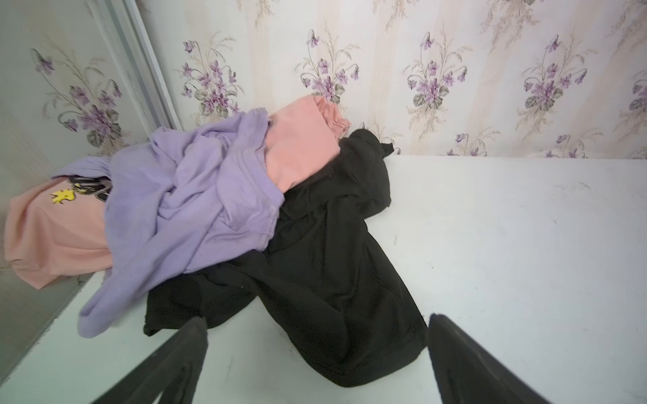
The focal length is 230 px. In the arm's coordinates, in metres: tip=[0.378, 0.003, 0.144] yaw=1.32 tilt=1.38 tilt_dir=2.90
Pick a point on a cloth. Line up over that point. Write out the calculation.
Cloth: pixel (329, 287)
Where the gripper would land: below the picture
Offset right in the picture: about 0.010 m
Offset up in the picture: about 0.099 m
Picture right, in the arm's axes = (cos(yaw), sin(yaw)) = (cos(1.32), sin(1.32)) = (0.248, 0.969)
Picture up, in the arm's axes = (-sin(yaw), cos(yaw)) = (-0.969, 0.248)
Move = offset right * picture right + offset up * picture up = 0.010 * (0.248, 0.969) + 0.099 * (-0.969, 0.248) = (-0.093, 0.034) m
Target = tip + move = (0.378, 0.003) + (-0.093, 0.034) = (0.285, 0.037) m
Length of the move = sqrt((-0.093)^2 + 0.034^2) = 0.099 m
Lined up already (within 0.02 m)? 0.099 >= 0.02, so no
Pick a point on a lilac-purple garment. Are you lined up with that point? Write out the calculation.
Lilac-purple garment: pixel (196, 199)
Where the gripper would land: below the picture
Offset right in the picture: about -0.141 m
Offset up in the picture: about 0.165 m
Picture right, in the arm's axes = (cos(yaw), sin(yaw)) = (cos(1.32), sin(1.32)) = (0.248, 0.969)
Picture up, in the arm's axes = (-sin(yaw), cos(yaw)) = (-0.969, 0.248)
Move = offset right * picture right + offset up * picture up = -0.141 * (0.248, 0.969) + 0.165 * (-0.969, 0.248) = (-0.195, -0.096) m
Target = tip + move = (0.378, 0.003) + (-0.195, -0.096) = (0.183, -0.093) m
Length of the move = sqrt((-0.195)^2 + (-0.096)^2) = 0.217 m
Lined up (within 0.02 m)? 0.217 >= 0.02, so no
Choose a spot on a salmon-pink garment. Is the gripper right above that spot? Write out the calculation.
Salmon-pink garment: pixel (306, 131)
Where the gripper would land: below the picture
Offset right in the picture: about -0.019 m
Offset up in the picture: about 0.310 m
Picture right, in the arm's axes = (cos(yaw), sin(yaw)) = (cos(1.32), sin(1.32)) = (0.248, 0.969)
Picture up, in the arm's axes = (-sin(yaw), cos(yaw)) = (-0.969, 0.248)
Move = offset right * picture right + offset up * picture up = -0.019 * (0.248, 0.969) + 0.310 * (-0.969, 0.248) = (-0.305, 0.058) m
Target = tip + move = (0.378, 0.003) + (-0.305, 0.058) = (0.073, 0.061) m
Length of the move = sqrt((-0.305)^2 + 0.058^2) = 0.310 m
Lined up (within 0.02 m)? 0.310 >= 0.02, so no
